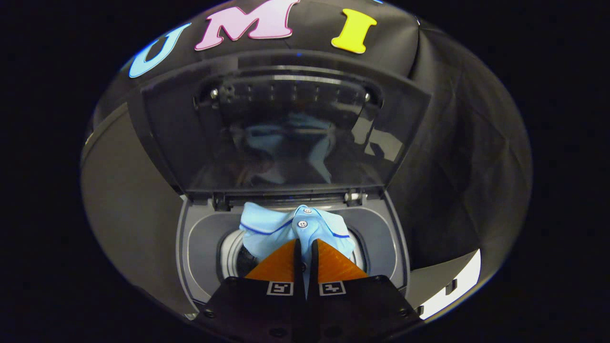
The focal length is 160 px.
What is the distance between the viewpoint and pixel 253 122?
165 mm

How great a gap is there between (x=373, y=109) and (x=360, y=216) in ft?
0.73

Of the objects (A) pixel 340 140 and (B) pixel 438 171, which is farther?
(B) pixel 438 171

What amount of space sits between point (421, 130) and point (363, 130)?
1.888 feet

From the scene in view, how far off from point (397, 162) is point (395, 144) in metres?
0.05

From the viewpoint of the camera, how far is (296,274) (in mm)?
80

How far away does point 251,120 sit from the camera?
0.16 meters

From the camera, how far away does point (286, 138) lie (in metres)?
0.19

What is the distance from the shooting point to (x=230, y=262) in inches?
9.54

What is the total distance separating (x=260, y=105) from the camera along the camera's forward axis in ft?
0.49

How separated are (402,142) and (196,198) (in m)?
0.41

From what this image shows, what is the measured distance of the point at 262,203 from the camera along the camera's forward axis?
0.26m

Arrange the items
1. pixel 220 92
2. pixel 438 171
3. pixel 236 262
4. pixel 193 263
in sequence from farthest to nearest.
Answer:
pixel 438 171
pixel 236 262
pixel 193 263
pixel 220 92

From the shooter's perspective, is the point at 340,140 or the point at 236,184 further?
the point at 236,184

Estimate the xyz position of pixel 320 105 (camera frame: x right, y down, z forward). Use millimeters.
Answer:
(15, -96, 163)

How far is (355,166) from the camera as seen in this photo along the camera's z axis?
0.25m

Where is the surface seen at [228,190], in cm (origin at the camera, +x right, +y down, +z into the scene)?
(-13.8, 2.5, 24.9)
